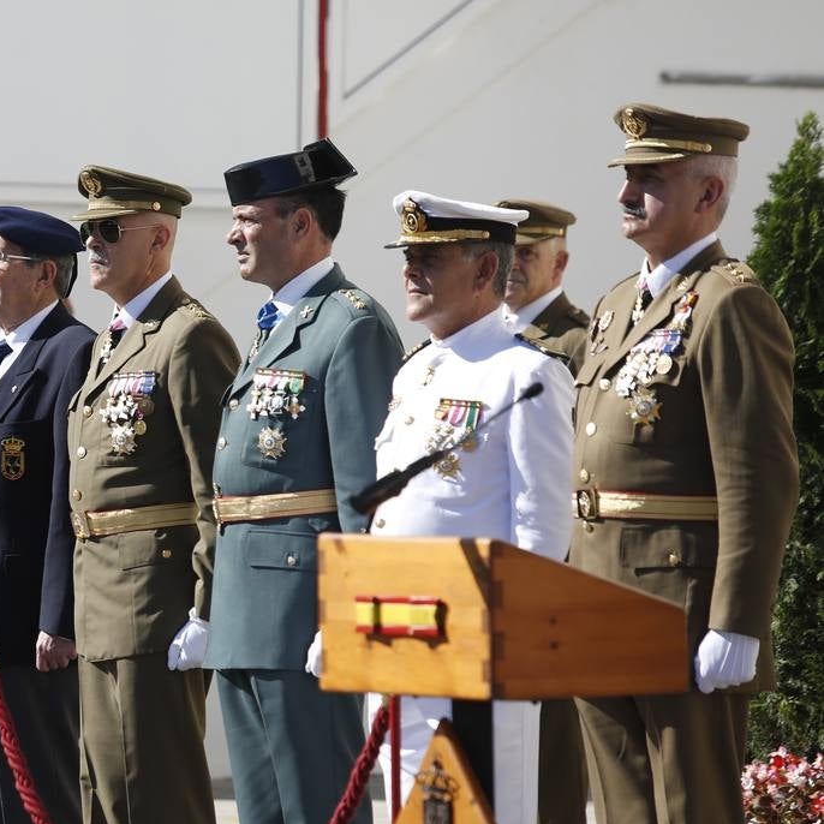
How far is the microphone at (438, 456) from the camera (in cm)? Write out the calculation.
Edge pixels: (355, 510), (538, 381)
Physical span across the line of sight ≈ 36.4 cm
Apparent span = √((538 − 355)² + (510 − 381)²) = 224 px
Focal length ≈ 5580 px
Depth = focal length × physical span / apparent span = 5580 × 36.4 / 224 = 906.8 cm
